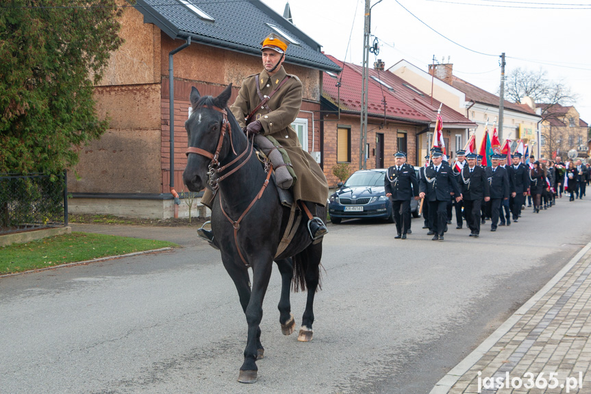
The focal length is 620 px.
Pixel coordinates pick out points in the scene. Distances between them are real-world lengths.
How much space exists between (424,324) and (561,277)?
355 centimetres

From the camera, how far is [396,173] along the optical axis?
1543 centimetres

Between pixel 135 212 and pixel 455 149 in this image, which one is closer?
pixel 135 212

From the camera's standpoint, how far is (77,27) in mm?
13195

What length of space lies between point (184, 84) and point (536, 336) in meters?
14.9

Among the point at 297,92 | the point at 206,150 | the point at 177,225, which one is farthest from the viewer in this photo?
the point at 177,225

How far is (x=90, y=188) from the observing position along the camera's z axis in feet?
63.0

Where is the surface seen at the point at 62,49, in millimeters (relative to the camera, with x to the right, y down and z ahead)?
(-4927, -3115, 13117)

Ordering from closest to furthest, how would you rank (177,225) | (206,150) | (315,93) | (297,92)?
(206,150) → (297,92) → (177,225) → (315,93)

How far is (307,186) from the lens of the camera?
556cm

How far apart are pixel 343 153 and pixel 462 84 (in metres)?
28.2

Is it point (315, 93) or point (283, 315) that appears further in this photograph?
point (315, 93)

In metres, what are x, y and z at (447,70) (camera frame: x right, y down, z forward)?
(12.22, -10.18, 49.81)

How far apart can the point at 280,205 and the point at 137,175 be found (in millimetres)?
13907

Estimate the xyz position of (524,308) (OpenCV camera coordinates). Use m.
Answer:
(2.58, 1.26, 6.98)

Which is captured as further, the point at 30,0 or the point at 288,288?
the point at 30,0

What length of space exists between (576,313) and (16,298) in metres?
6.66

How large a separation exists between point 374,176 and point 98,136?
8651 mm

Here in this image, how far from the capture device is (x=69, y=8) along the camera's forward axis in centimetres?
1276

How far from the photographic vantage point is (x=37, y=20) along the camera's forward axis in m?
11.8

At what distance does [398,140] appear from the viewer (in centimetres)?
3412

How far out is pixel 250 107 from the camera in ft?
18.7

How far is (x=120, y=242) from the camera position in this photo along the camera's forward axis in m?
13.0
